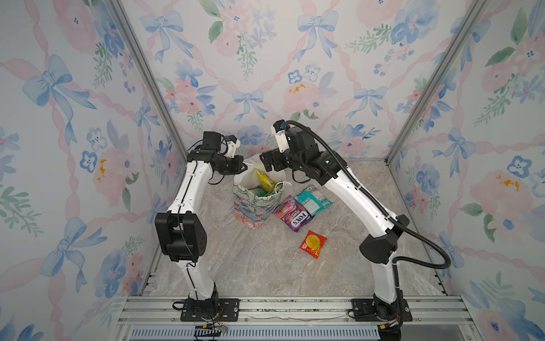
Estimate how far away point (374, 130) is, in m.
1.121
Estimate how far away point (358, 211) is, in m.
0.519
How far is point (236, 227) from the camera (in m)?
0.963
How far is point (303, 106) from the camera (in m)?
1.023
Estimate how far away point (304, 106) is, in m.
1.024
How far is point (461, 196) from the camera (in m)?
0.780
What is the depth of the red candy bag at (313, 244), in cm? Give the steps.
Physical size ≈ 9.4 cm
Endpoints: (308, 253), (318, 234)
Size in pixels = √((318 - 308)² + (253 - 234)²) = 21 px
Focal length ≈ 210 px
Depth = focal length · physical size / size in pixels = 210 · 9.4 / 21 = 94.0 cm
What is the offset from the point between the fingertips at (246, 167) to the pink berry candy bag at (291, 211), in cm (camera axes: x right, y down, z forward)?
19.2, 19.8, 10.6
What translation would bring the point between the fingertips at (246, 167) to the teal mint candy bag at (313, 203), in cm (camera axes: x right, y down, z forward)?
30.2, 16.3, 13.4
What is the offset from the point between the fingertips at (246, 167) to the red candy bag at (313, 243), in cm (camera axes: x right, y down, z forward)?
28.1, 32.2, 2.3
